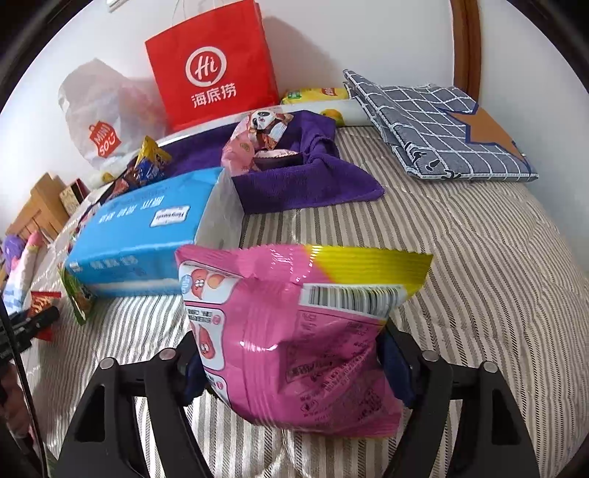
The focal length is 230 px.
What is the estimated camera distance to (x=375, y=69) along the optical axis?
0.375 metres

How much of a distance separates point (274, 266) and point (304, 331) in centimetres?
2.7

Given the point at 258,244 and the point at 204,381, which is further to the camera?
the point at 258,244

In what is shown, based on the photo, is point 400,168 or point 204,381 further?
point 400,168

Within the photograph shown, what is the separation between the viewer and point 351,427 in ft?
0.250

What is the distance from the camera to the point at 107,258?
0.372 feet

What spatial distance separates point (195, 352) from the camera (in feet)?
0.249

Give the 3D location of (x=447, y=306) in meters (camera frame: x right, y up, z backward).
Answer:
(0.095, -0.036, -0.120)

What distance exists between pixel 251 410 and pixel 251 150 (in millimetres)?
211

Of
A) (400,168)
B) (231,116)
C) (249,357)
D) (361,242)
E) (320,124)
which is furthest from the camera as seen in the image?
(231,116)

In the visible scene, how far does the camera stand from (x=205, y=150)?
1.067 feet

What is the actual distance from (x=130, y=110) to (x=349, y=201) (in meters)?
0.482

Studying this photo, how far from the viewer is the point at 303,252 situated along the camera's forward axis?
0.280 ft

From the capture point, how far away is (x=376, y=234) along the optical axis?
0.555 feet

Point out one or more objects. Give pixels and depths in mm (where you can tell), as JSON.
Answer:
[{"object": "towel", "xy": [306, 180], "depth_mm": 182}, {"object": "panda-print pink pack", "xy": [254, 140]}, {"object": "folded grey checked cloth", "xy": [442, 129], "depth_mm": 246}]

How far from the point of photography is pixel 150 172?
26.4 centimetres

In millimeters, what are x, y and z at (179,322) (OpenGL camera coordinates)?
(-82, -50, -135)

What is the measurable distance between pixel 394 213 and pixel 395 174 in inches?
2.82
